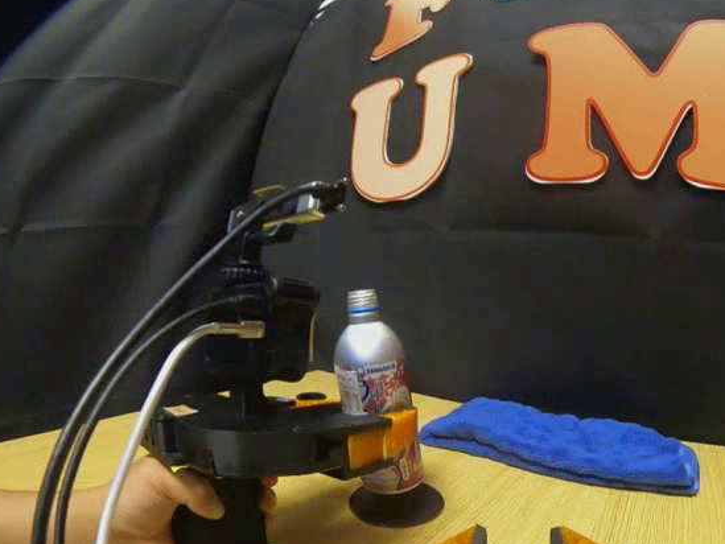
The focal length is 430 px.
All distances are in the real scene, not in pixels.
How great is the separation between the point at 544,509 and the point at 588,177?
482 mm

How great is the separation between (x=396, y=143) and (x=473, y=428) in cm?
60.0

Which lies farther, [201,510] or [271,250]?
[271,250]

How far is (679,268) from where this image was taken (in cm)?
41.2

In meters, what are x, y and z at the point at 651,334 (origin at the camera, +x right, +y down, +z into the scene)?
(0.366, 0.082, 0.440)

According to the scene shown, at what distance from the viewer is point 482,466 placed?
1.442 feet

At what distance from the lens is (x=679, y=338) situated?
41.2 cm

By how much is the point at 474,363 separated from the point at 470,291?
134 mm

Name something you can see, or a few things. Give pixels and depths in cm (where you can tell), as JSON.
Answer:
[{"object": "upright water bottle", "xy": [374, 386]}, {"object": "dark coaster", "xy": [395, 507], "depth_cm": 35.9}]

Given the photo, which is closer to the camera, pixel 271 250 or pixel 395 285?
pixel 395 285

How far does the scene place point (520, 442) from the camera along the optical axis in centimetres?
43.3

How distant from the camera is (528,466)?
41.4 centimetres

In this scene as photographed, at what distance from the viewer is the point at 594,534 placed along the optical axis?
10.30 inches

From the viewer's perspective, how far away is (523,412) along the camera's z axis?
54.1 cm

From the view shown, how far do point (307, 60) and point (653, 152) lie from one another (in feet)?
3.367

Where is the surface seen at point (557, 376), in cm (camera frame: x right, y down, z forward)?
(27.9, 17.0, 54.0)

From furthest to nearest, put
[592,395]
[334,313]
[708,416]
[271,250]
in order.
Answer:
1. [271,250]
2. [334,313]
3. [592,395]
4. [708,416]

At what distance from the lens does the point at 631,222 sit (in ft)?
1.516
